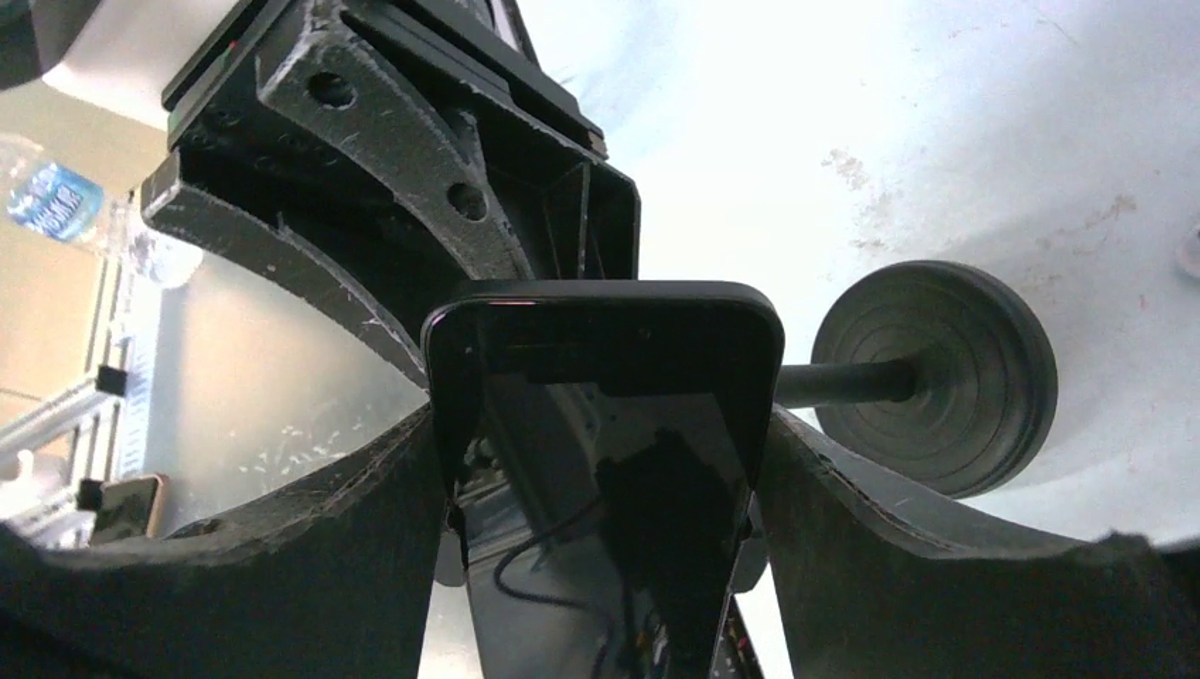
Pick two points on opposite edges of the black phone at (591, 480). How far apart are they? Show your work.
Physical size: about 6.7 cm
Endpoints: (446, 480), (754, 480)
Size in the image = 754 - 446 = 308 px
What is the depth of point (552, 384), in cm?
12.0
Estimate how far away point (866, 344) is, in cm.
29.0
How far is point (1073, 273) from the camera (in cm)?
31.3
